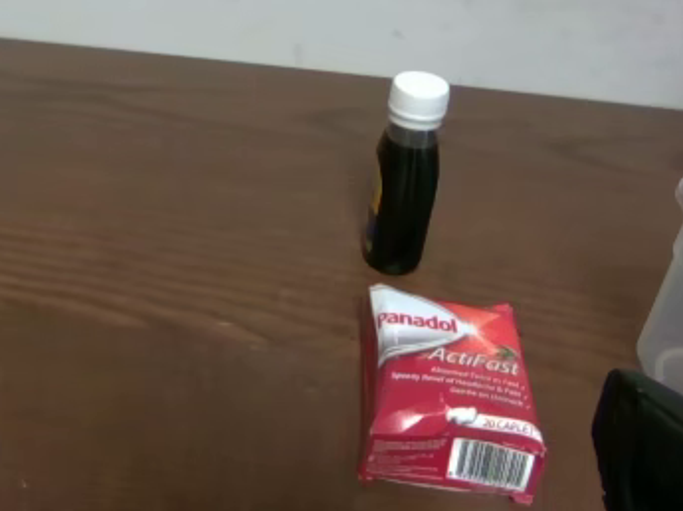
If y grows downward from the top of the photo, does the bottle at (404, 185) have a smaller y than the white cap at (418, 90)? Answer: no
Taking image rows numbered from the bottom, is the row of the white cap at (418, 90) minus the row of the bottle at (404, 185) negative or positive? Answer: positive
